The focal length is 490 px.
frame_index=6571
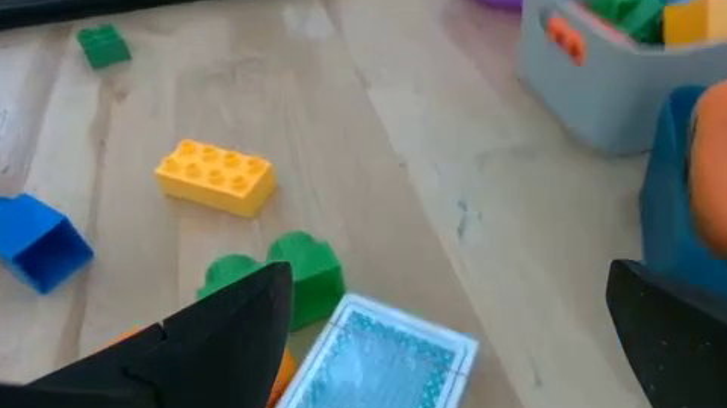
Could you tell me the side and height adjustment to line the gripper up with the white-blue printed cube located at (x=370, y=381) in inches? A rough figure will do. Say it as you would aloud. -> one inch to the left / three inches down
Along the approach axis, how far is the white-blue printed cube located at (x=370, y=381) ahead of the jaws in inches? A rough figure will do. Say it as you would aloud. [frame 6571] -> three inches
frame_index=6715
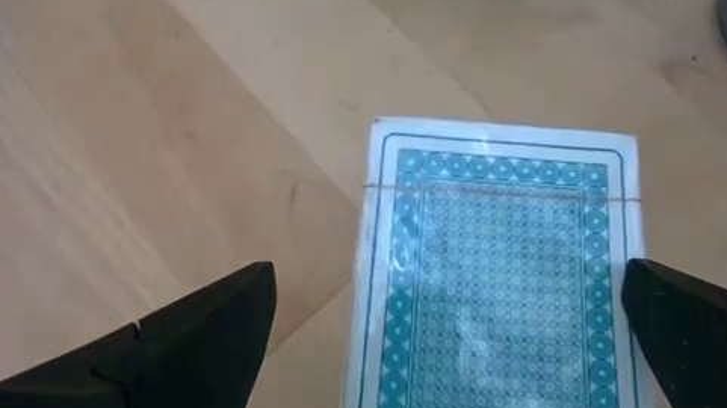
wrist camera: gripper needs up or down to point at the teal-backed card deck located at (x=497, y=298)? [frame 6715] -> down
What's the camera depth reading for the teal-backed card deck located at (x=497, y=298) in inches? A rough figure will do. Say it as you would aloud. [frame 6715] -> five inches
